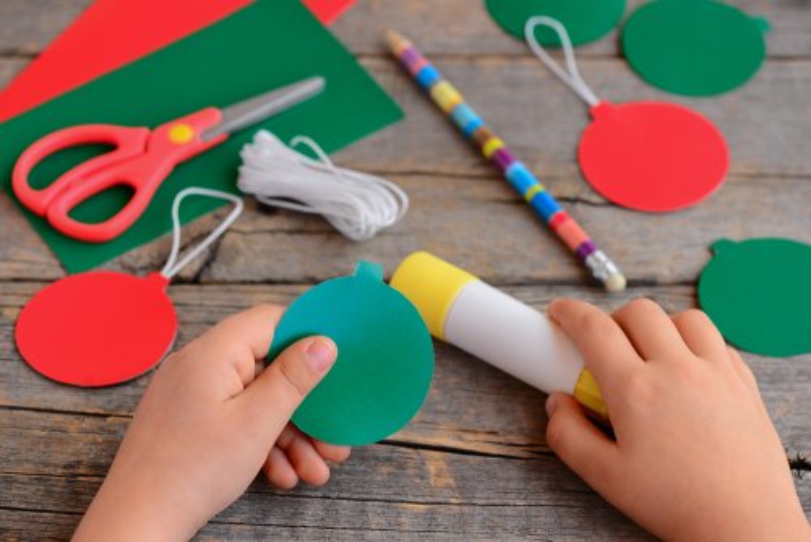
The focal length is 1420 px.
**Hey, how wide's the green paper ornament at (362, 357) (cm)? Roughly is fine. Number only.**
6

**quick check: the colorful striped pencil at (506, 161) or the green paper ornament at (362, 357) closer to cam?**
green paper ornament

**Give me the longest visible dimension of the red paper ornament at (109, 317). Answer in cm. Roughly is fine. Number only.**
10

**how long the glue stick at (495, 328) is (cm)? Roughly is fine. Number only.**
9

**size check: the white elastic cord at (320, 187) or the scissors at (138, 158), which wins?**
scissors

**How far does the glue stick at (495, 328) lie from the point of view of this shot (cm)? Roughly is fine. Number only.**
53

**What's the length of the vector from the scissors at (138, 158) to the white elastic cord at (320, 187) (cm)? Roughly is fine. Number only.**
8

**So how far is the glue stick at (495, 328) from the red paper ornament at (109, 317) (cm)? Roughly is fine. Number only.**
15

